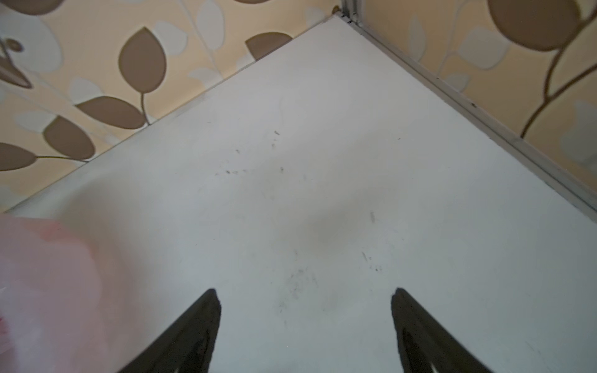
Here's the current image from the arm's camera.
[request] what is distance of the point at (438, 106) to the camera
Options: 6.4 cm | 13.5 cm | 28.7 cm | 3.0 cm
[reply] 28.7 cm
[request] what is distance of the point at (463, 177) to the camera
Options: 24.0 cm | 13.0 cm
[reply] 24.0 cm
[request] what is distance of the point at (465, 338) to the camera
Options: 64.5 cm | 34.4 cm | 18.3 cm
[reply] 18.3 cm
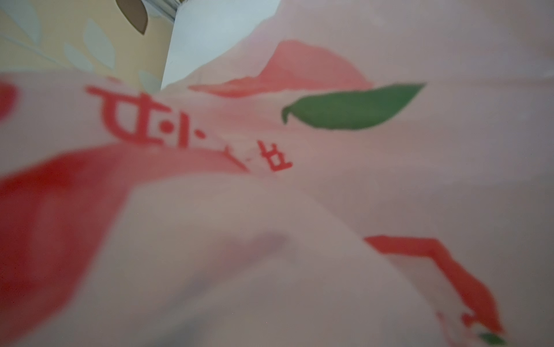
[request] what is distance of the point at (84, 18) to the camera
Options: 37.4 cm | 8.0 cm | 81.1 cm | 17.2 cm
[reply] 37.4 cm
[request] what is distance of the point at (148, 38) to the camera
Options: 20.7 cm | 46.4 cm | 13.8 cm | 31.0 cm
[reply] 46.4 cm
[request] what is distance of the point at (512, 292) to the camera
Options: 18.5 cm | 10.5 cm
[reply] 10.5 cm
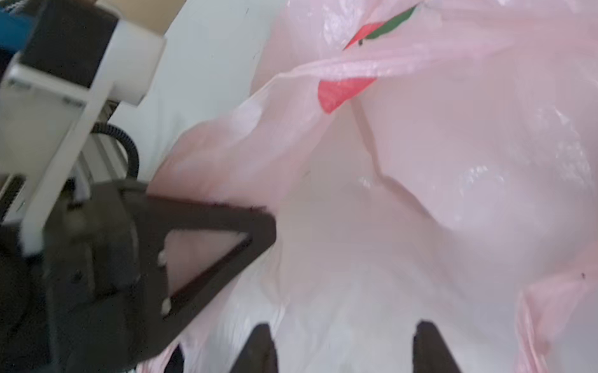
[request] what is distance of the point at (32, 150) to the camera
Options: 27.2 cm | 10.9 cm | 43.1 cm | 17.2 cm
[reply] 17.2 cm
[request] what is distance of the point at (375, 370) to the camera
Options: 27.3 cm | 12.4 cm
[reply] 27.3 cm
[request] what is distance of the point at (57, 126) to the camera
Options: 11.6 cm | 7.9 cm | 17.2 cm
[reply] 17.2 cm
